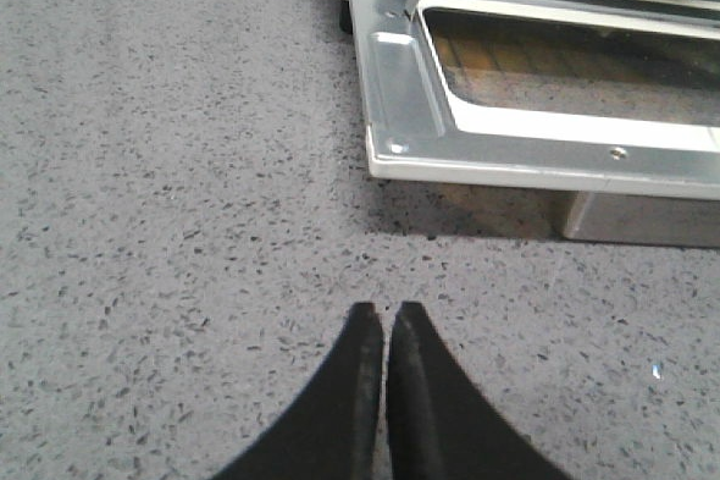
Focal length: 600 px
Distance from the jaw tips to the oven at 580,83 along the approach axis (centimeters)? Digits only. 21.2
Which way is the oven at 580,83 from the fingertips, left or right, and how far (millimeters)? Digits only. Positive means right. 102
